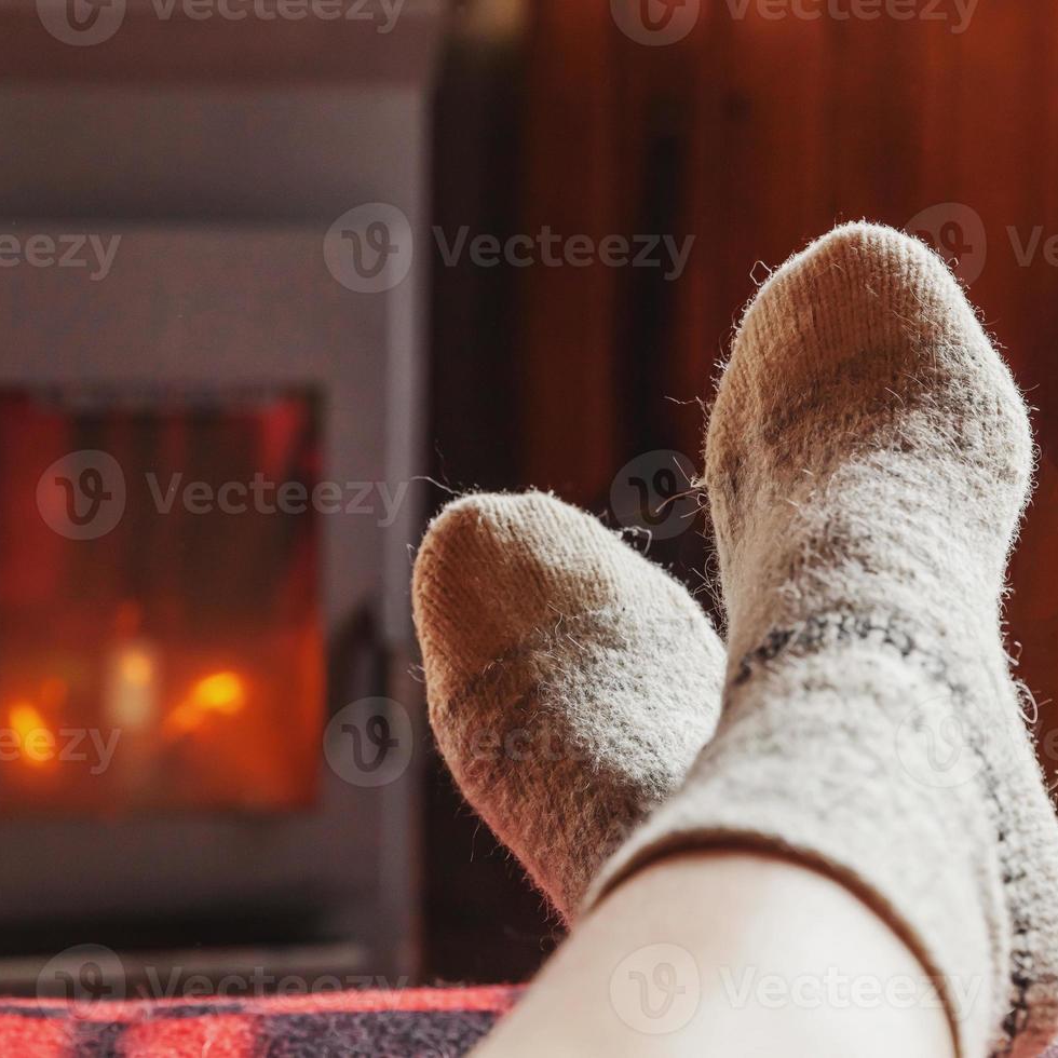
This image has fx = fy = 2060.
what is distance of the knitted wool sock at (x=559, y=678) to the camera
I need it in inches. Round it. Answer in JSON. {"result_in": 33}
